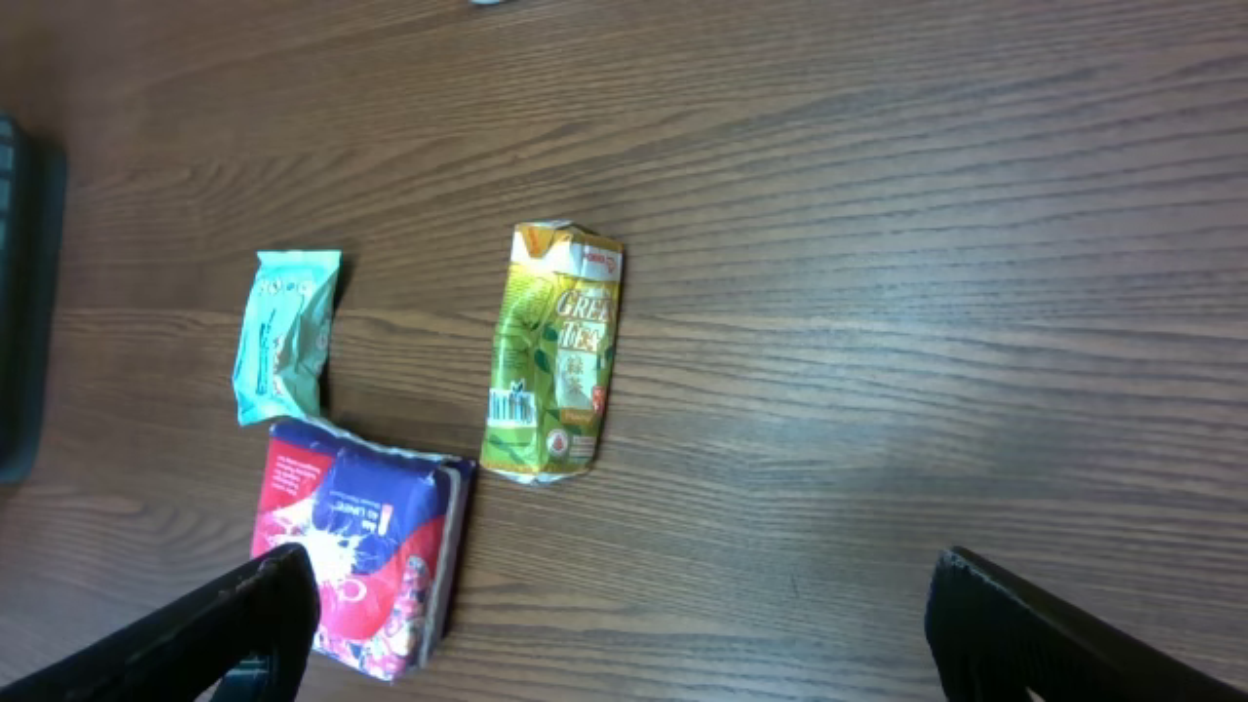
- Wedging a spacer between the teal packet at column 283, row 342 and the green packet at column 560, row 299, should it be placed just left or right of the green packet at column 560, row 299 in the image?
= left
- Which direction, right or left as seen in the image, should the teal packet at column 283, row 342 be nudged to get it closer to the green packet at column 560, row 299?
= right
